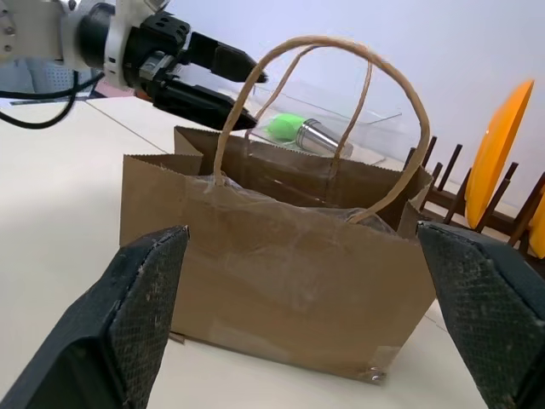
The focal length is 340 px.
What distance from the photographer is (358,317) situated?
0.704 feet

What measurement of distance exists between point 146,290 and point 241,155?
226 mm

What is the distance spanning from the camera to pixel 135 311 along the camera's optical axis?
0.065 m

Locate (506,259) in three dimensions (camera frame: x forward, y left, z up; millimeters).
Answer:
(70, -50, -12)

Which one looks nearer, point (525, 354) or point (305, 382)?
point (525, 354)

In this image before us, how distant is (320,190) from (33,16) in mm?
247

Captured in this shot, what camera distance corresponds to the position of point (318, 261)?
20.2 cm

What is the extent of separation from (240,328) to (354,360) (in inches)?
3.23

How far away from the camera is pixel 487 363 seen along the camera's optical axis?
0.229 ft

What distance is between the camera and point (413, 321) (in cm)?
21.1

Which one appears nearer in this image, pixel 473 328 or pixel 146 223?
pixel 473 328

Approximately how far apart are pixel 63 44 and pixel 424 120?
0.260 m

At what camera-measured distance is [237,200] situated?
196 millimetres

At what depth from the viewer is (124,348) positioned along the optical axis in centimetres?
6.2

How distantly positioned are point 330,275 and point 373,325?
4.7 centimetres

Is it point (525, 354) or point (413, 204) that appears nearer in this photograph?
point (525, 354)

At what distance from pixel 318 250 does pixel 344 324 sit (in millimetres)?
58

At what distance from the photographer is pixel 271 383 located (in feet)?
0.738

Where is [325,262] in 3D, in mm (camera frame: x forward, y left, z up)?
(202, -34, -35)

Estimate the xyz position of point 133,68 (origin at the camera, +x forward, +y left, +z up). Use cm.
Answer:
(24.7, 10.1, 10.1)

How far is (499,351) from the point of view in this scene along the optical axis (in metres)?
0.066
